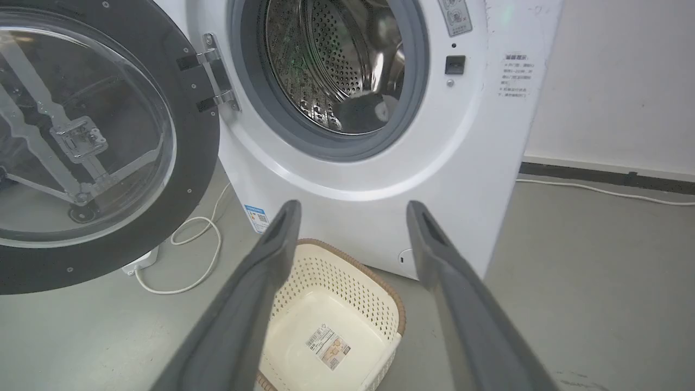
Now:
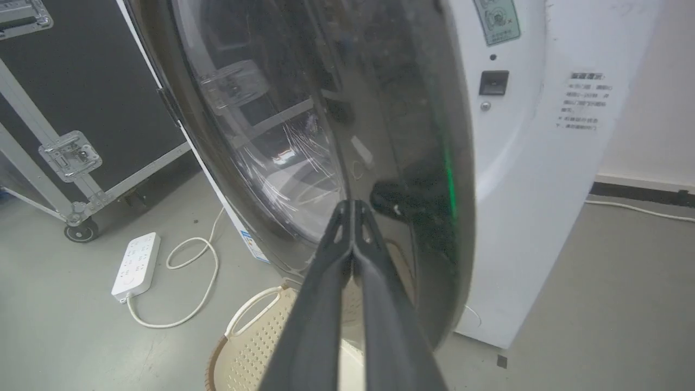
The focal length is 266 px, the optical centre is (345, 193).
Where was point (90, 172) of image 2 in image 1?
[96, 155]
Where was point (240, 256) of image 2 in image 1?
[241, 232]
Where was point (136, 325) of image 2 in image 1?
[145, 292]
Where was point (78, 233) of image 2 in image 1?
[81, 215]
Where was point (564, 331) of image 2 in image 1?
[527, 285]
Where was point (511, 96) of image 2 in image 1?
[467, 75]
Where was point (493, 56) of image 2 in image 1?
[454, 45]
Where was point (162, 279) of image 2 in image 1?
[168, 253]
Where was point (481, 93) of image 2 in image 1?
[446, 73]
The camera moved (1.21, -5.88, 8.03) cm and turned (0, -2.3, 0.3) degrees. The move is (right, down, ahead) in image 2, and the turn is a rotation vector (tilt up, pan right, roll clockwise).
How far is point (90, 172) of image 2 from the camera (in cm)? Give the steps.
Match in image 1: (96, 155)
Lens distortion: too large to triangulate
Estimated depth: about 83.4 cm
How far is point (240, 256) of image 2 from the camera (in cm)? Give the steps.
Match in image 1: (241, 232)
Lens distortion: small
With the camera's turn undone = (241, 232) rotated by (0, 2.3, -0.3) degrees = (253, 232)
Parallax in y = 232 - 256 = -24 px
Pixels from centre = 232 - 193 = 39 px
Depth = (focal length * move down - pixels from centre * move ahead) / parallax = (266 * (-5.88) - 39 * 8.03) / (-24) = (-1564.08 - 313.17) / (-24) = -1877.25 / (-24) = 78.2 cm
